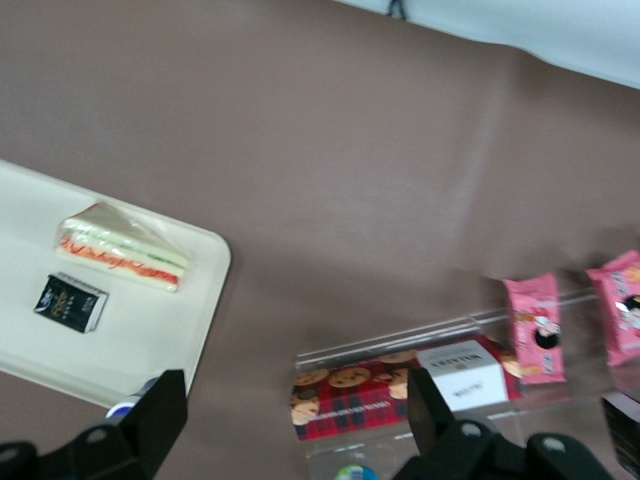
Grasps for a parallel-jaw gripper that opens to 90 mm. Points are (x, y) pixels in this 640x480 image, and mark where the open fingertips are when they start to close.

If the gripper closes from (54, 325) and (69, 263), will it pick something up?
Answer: Yes

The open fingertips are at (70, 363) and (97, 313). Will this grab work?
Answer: No

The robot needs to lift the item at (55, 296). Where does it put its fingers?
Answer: [[56, 325], [78, 268]]

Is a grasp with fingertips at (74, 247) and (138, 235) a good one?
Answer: No

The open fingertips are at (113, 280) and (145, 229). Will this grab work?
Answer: Yes

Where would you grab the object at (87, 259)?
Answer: [[101, 272], [127, 218]]

